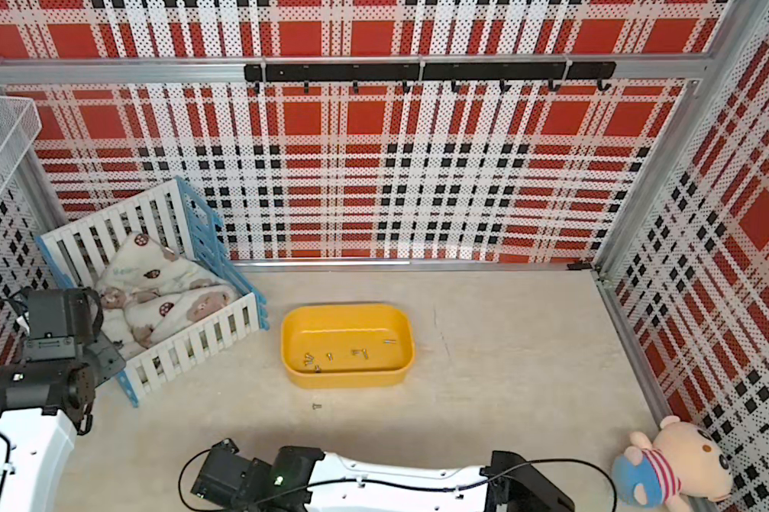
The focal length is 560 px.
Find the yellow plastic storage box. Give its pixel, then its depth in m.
(324, 346), 1.089 m
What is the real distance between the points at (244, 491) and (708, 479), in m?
0.719
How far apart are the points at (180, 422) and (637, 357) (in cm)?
91.2
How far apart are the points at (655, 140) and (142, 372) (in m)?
1.031
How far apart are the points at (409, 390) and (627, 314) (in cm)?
54.3
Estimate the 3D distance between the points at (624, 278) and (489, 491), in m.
0.922
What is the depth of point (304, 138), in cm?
104.8
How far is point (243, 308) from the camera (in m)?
1.058
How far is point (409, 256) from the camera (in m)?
1.288
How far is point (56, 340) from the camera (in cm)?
56.9
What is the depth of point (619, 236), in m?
1.180
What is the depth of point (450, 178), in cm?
113.5
